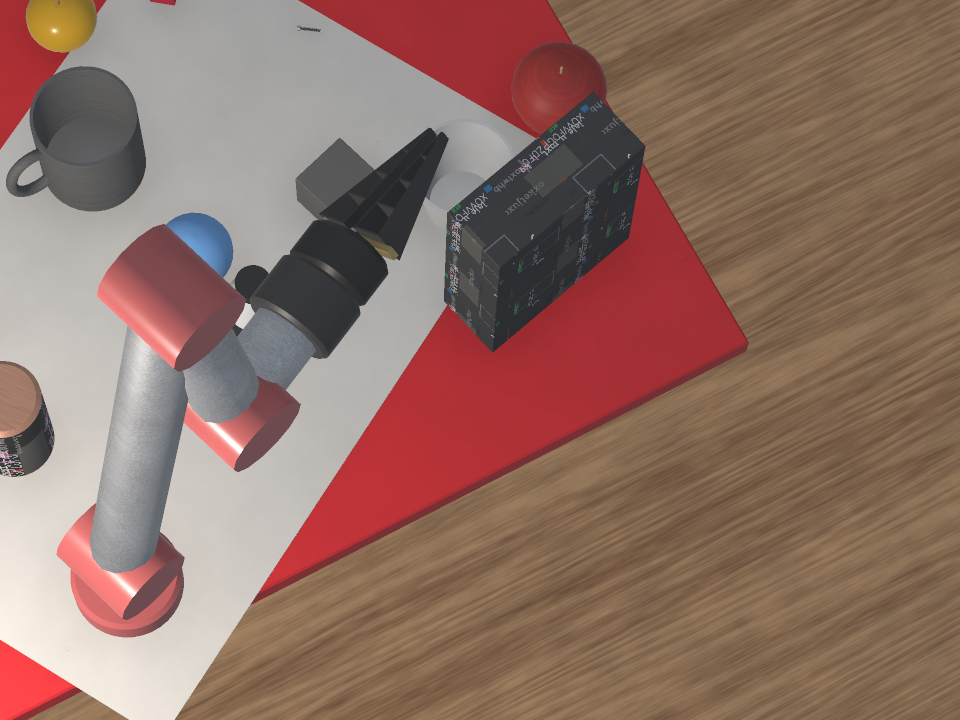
depth of the box at (542, 221) = 9.3 feet
camera-to-mug at (84, 141) distance = 10.1 feet
Euclidean pixel (438, 126)–the box at (542, 221) = 0.7 feet
depth reading for pixel (528, 97) = 9.9 feet
